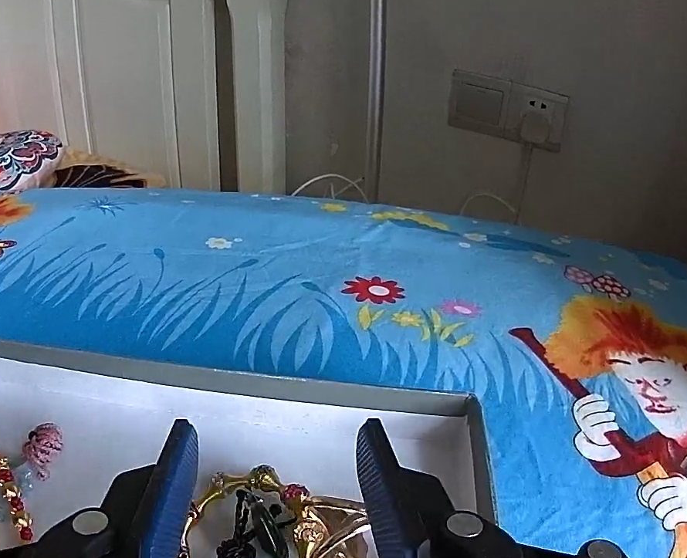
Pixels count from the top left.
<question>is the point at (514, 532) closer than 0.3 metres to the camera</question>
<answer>yes</answer>
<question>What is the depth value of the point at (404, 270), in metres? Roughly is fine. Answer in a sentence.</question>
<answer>Seen from the camera, the point at (404, 270) lies at a depth of 0.35 metres.</answer>
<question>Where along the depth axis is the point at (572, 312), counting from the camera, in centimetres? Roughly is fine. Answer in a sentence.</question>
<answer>Measured from the camera, the point at (572, 312) is 32 centimetres away.</answer>
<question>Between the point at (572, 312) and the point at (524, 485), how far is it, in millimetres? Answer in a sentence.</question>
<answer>The Euclidean distance from the point at (524, 485) to the point at (572, 312) measures 160 millimetres.</answer>
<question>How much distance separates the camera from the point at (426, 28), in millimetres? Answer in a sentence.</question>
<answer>The point at (426, 28) lies at roughly 626 millimetres from the camera.</answer>
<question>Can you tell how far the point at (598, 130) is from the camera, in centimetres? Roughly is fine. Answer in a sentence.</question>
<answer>In this image, the depth of the point at (598, 130) is roughly 61 centimetres.</answer>
